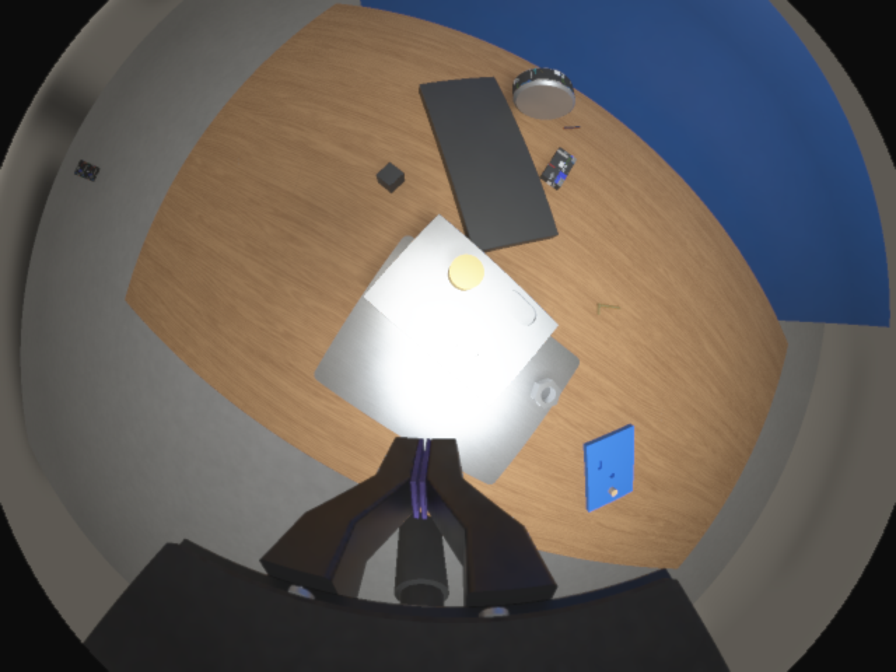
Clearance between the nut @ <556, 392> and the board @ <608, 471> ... 90 mm
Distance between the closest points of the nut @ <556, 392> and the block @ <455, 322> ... 47 mm
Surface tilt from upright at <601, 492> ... 89 deg
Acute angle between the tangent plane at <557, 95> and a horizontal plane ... 89 deg
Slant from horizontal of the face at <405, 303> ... 0 deg
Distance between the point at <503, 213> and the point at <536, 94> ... 179 mm
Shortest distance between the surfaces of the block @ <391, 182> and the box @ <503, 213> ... 52 mm
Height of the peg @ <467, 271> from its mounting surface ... 21 mm
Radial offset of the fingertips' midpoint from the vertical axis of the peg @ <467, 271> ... 98 mm
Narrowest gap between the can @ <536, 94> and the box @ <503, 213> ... 8 mm
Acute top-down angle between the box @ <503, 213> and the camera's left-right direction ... 75 deg
